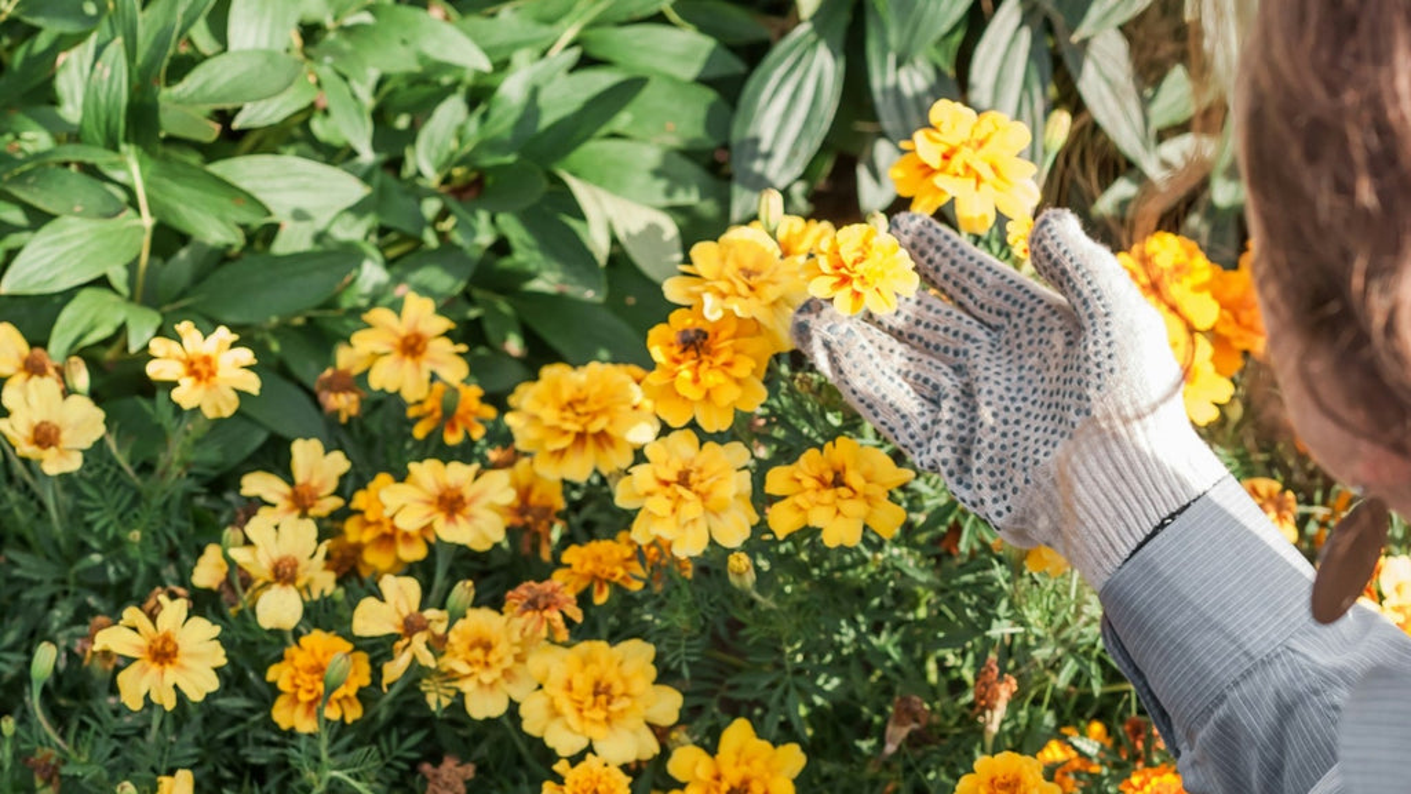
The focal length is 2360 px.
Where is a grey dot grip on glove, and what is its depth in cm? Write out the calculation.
Pixel: (1025, 389)
Edge pixels: (815, 299), (1191, 499)
Span in pixels = √((1191 - 815)² + (499 - 299)²) = 426 px
True span ≈ 18.7 cm
Depth = focal length · true span / span in pixels = 2360 · 18.7 / 426 = 103.6 cm
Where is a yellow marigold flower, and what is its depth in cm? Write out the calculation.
Pixel: (598, 699)
Edge pixels: (525, 698), (680, 711)
Span in pixels = √((680 - 525)² + (711 - 698)²) = 156 px
True span ≈ 7.0 cm
Depth = focal length · true span / span in pixels = 2360 · 7.0 / 156 = 105.9 cm
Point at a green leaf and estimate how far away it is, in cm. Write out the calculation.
Pixel: (273, 286)
Edge pixels: (190, 303), (357, 266)
Span in pixels = √((357 - 190)² + (303 - 266)²) = 171 px
True span ≈ 9.6 cm
Depth = focal length · true span / span in pixels = 2360 · 9.6 / 171 = 132.5 cm
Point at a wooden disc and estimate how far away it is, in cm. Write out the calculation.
Pixel: (1349, 560)
Edge pixels: (1319, 622), (1377, 499)
Span in pixels = √((1377 - 1319)² + (622 - 499)²) = 136 px
True span ≈ 5.1 cm
Depth = focal length · true span / span in pixels = 2360 · 5.1 / 136 = 88.5 cm
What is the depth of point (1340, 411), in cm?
73.4
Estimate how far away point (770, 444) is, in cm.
118.6
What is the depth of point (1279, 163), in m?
0.710
